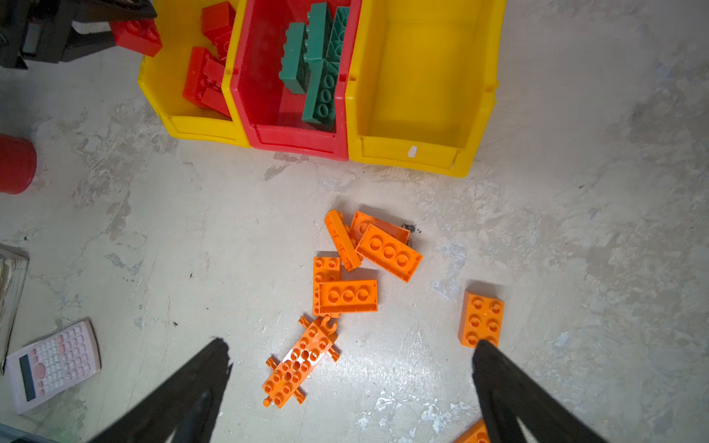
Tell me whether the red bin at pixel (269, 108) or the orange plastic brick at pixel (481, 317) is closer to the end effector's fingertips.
The orange plastic brick
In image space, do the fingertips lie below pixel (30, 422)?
No
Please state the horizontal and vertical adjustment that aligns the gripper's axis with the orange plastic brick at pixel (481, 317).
Right 129 mm, then down 101 mm
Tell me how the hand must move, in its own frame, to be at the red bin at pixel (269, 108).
Left 93 mm, then up 63 mm, then forward 265 mm
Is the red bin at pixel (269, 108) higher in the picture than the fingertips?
Yes
